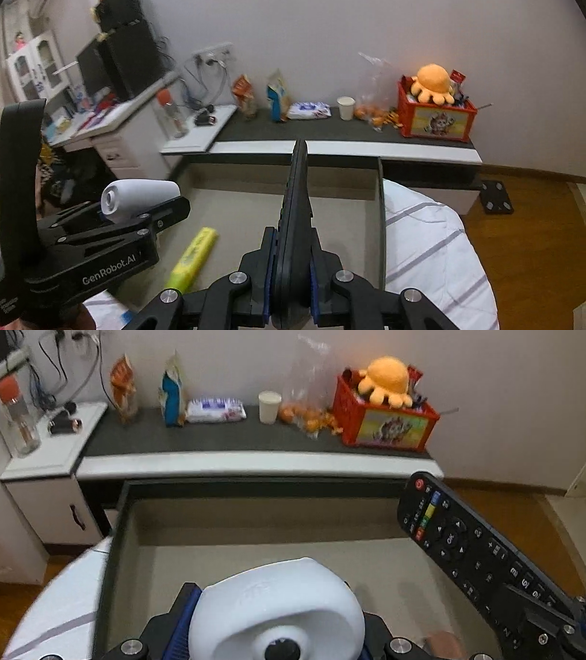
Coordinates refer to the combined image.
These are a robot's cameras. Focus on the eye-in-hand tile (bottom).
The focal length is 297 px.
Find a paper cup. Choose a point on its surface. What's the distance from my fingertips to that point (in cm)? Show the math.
Where the fingertips would meet: at (262, 590), depth ≈ 13.1 cm
Paper cup: at (270, 407), depth ≈ 91.7 cm
Forward = object depth - fingertip depth = 91.7 - 13.1 = 78.6 cm
Right of the fingertips ≈ 2.5 cm
Down from the fingertips ≈ -37.5 cm
Straight-line distance = sqrt(forward^2 + right^2 + down^2) = sqrt(78.6^2 + 2.5^2 + (-37.5)^2) = 87.1 cm
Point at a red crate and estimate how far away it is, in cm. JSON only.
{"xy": [385, 417], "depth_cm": 84.4}
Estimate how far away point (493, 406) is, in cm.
105.7
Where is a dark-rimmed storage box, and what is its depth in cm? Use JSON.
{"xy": [116, 552], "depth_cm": 18.4}
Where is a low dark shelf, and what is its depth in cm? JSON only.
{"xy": [251, 437], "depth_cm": 89.2}
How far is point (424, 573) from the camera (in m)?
0.244
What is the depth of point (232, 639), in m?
0.068
